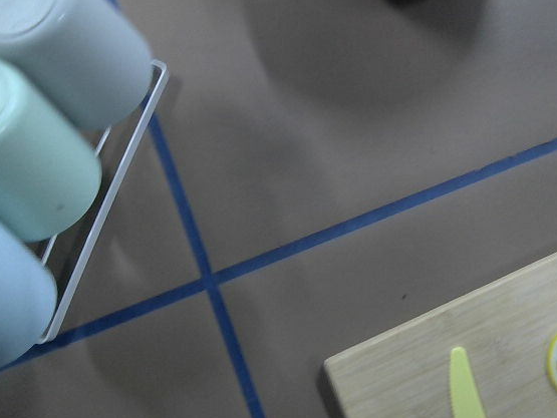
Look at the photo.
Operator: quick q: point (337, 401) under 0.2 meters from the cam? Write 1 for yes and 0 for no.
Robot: 0
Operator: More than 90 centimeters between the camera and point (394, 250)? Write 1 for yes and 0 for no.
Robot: 0
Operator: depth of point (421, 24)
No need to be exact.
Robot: 0.41 meters
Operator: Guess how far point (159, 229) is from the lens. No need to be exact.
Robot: 0.37 meters
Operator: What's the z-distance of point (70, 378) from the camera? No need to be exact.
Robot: 0.35 meters
